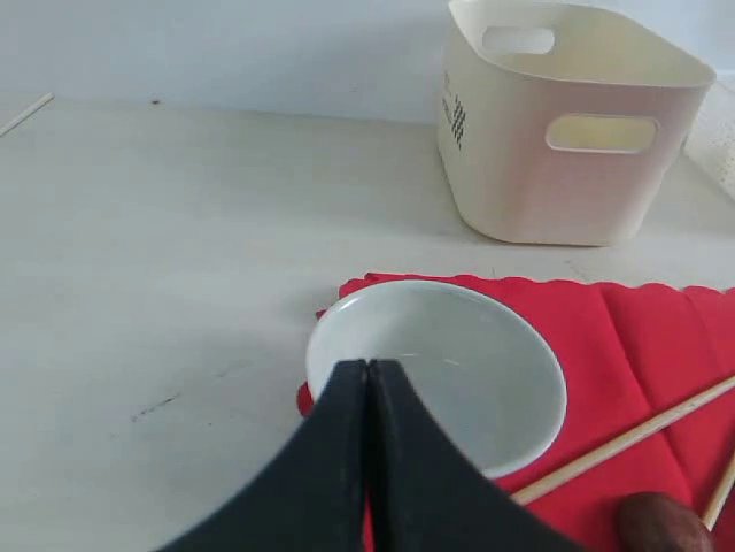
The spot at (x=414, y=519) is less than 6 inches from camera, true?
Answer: Yes
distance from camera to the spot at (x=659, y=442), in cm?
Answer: 30.0 centimetres
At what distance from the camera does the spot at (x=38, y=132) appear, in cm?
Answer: 56.4 centimetres
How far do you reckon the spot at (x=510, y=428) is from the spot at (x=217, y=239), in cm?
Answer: 25.7 centimetres
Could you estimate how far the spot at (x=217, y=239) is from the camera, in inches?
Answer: 17.2 inches
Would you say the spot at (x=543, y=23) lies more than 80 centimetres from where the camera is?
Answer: No
